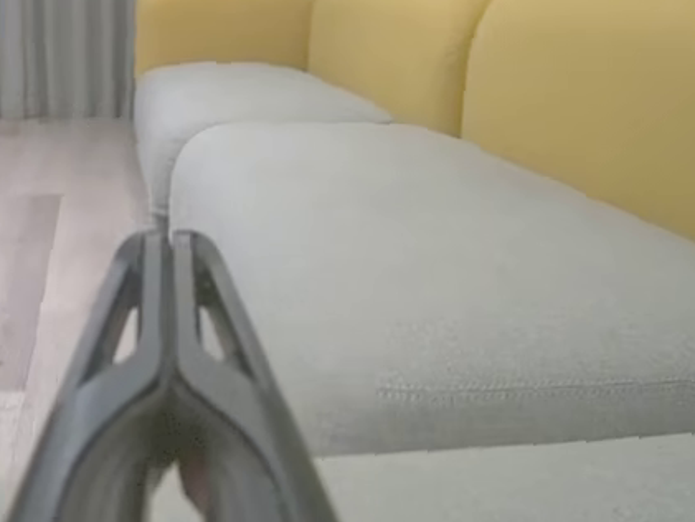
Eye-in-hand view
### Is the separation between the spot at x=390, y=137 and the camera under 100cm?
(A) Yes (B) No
(B)

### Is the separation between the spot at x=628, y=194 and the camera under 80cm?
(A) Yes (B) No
(B)

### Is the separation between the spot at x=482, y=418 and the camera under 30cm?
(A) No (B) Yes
(A)

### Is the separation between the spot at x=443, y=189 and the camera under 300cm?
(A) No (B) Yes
(B)

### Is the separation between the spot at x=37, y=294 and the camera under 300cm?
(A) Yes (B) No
(A)

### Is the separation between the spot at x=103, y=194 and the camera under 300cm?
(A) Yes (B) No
(A)

